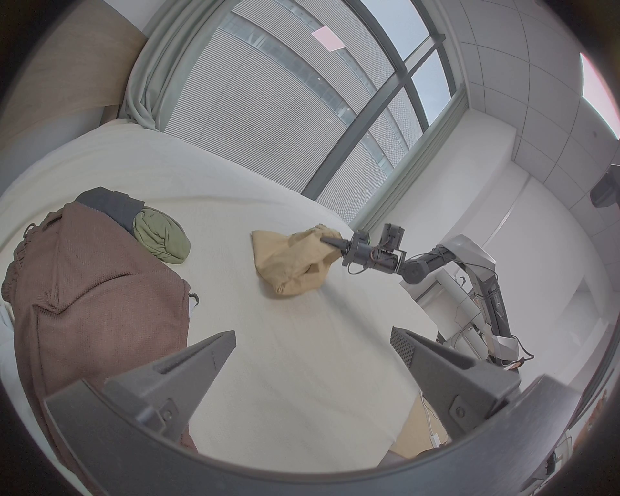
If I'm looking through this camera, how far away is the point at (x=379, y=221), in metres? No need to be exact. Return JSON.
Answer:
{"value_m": 2.12}
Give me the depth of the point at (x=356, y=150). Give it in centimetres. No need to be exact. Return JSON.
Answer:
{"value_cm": 143}
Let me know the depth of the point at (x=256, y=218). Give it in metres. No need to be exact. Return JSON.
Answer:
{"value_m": 0.57}
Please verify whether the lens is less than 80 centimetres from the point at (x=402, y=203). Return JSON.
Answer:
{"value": false}
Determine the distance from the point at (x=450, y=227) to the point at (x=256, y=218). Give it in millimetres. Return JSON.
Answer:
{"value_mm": 2103}
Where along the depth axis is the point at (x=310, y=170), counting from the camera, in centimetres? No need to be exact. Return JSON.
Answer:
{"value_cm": 148}
